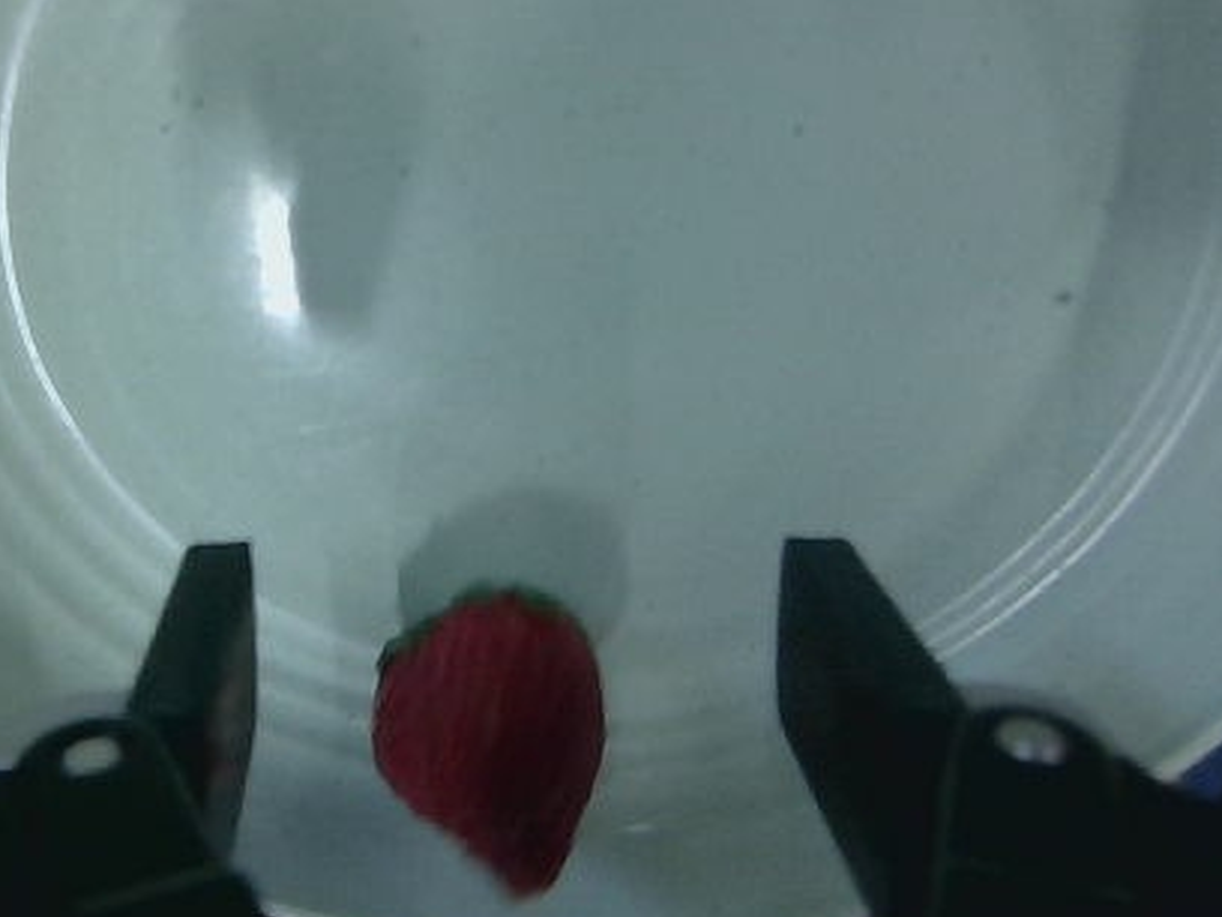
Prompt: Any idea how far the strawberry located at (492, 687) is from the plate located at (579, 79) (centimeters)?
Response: Around 8.0cm, point to point.

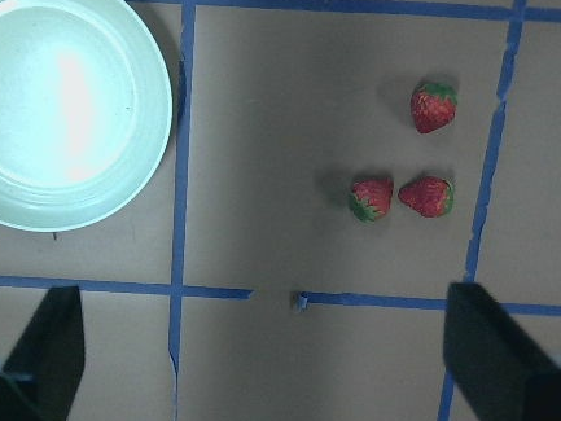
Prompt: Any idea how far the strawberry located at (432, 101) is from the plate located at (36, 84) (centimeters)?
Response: Around 28.7cm, point to point.

